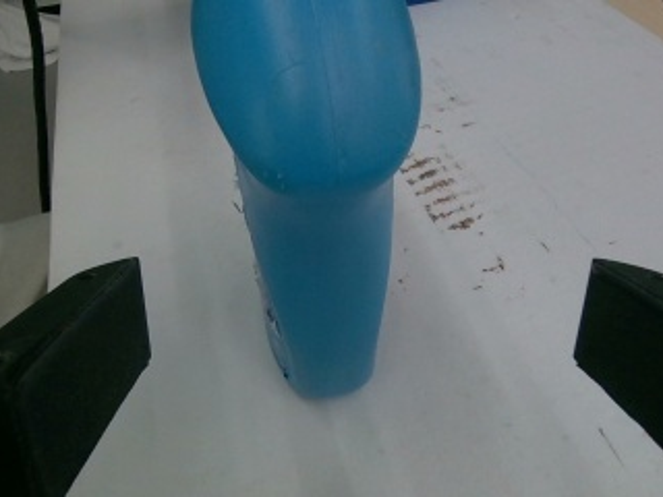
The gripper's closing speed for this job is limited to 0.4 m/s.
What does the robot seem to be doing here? The gripper seems to be lining up with its jaws open to grasp the object between them.
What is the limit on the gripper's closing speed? The gripper's closing speed is limited to 0.4 m/s.
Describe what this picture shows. A blue plastic container, seen from above, stands on a white surface with brown marks, between the two dark jaws of an open gripper.
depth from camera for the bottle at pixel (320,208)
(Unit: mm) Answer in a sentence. It's about 102 millimeters away.
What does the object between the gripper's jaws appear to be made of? Smooth plastic
